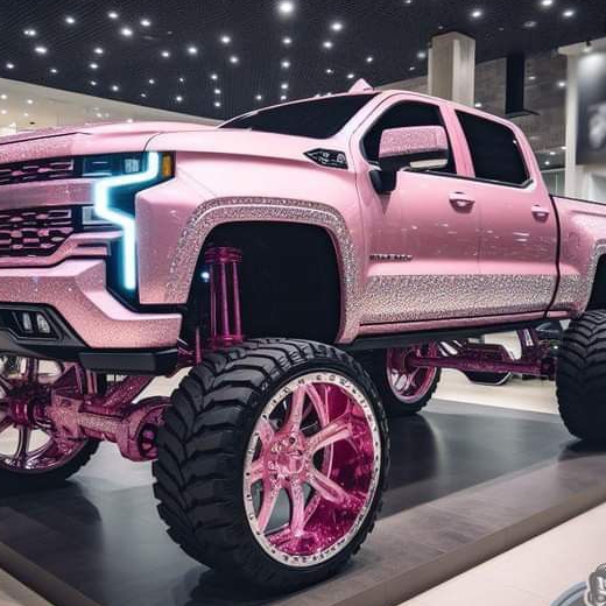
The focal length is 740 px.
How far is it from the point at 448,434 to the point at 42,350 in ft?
11.9

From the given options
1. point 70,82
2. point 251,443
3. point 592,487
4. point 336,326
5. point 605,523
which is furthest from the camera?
point 70,82

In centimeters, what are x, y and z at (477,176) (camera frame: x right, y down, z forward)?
(94, -68, 402)

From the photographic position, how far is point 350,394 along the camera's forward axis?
9.17ft

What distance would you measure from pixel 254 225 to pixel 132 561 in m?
1.43

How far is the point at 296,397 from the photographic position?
264 centimetres

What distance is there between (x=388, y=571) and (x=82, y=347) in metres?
1.44

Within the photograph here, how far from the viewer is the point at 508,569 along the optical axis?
3.05 meters

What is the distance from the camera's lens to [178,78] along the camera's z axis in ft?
50.4

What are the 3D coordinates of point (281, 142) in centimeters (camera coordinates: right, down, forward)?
(-8, -62, 287)

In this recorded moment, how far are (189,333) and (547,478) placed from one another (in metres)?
2.16

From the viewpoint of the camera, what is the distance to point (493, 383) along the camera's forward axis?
610cm

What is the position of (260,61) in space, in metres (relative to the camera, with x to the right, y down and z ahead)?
(-0.79, -4.47, 13.81)

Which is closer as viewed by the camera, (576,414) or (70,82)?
(576,414)

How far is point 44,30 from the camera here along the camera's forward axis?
41.3 ft

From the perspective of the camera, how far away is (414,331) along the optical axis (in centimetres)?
351

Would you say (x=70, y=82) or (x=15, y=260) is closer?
(x=15, y=260)

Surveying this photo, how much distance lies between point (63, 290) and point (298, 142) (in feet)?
3.87

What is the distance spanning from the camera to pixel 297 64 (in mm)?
13965

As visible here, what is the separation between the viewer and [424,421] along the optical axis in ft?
19.2

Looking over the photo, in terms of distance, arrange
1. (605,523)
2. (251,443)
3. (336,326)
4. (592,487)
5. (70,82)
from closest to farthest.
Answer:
(605,523), (251,443), (336,326), (592,487), (70,82)

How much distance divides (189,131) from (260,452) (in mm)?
1158

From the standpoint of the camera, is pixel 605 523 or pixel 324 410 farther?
pixel 324 410
